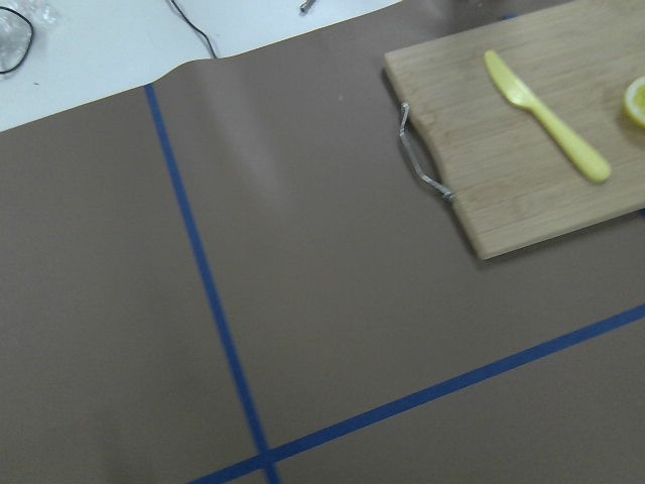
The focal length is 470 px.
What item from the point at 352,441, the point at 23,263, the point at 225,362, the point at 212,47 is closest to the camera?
the point at 352,441

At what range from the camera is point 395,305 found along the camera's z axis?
1.341 ft

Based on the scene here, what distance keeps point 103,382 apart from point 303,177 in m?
0.256

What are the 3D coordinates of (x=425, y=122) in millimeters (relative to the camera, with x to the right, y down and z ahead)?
(99, -118, 453)

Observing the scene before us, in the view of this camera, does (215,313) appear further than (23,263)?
No

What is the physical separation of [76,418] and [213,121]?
1.000 ft

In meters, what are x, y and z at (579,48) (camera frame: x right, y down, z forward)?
(0.260, -0.198, 0.473)

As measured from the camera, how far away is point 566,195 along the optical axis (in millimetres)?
418

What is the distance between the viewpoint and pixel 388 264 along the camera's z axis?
16.61 inches

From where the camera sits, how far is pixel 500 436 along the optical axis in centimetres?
36.7

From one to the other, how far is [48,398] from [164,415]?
0.343 ft

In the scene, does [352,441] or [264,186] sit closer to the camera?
[352,441]

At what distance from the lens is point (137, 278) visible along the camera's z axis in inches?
17.03

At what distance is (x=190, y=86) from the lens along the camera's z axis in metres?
0.505

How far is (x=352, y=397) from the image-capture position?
385mm

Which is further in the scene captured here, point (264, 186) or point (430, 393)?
point (264, 186)

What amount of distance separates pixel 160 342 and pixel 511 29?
46.4 cm

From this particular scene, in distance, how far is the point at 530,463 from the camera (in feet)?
1.179

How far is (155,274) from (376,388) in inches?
8.78

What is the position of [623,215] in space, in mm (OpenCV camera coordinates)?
(273, -27, 424)

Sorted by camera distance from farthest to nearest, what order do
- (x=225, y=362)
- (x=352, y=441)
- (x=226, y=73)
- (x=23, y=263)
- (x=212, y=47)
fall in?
1. (x=212, y=47)
2. (x=226, y=73)
3. (x=23, y=263)
4. (x=225, y=362)
5. (x=352, y=441)

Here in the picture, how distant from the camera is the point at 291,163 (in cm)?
46.4

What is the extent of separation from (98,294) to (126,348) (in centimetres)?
5.9
